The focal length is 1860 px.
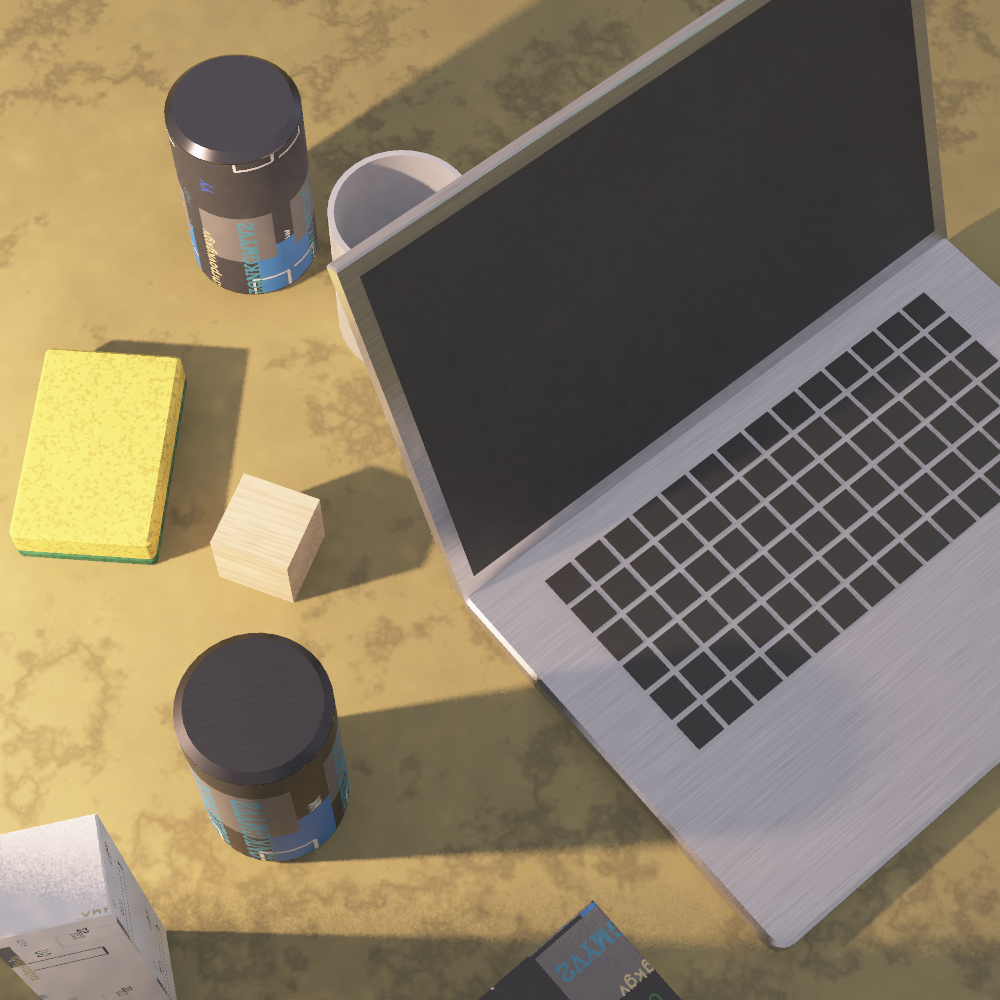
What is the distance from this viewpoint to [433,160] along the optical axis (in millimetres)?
914

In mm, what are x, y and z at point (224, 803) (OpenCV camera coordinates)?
(-115, 127, 781)

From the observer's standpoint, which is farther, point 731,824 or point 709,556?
point 709,556

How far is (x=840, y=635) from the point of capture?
0.897m

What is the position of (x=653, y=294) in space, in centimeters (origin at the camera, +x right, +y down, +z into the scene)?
(7.3, -9.7, 88.2)

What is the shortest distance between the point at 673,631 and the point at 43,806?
0.307 metres

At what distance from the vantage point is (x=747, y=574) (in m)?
0.909

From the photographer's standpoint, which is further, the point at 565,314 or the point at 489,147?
the point at 489,147

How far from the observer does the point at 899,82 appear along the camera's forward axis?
3.014ft

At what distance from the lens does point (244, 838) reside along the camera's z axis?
823 millimetres

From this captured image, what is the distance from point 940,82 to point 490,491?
0.394 metres

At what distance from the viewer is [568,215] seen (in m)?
0.825

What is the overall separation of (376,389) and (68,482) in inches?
7.46

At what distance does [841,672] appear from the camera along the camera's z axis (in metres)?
0.889

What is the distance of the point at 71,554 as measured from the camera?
3.001 ft

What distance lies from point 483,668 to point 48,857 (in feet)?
0.917

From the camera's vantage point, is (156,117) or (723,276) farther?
(156,117)
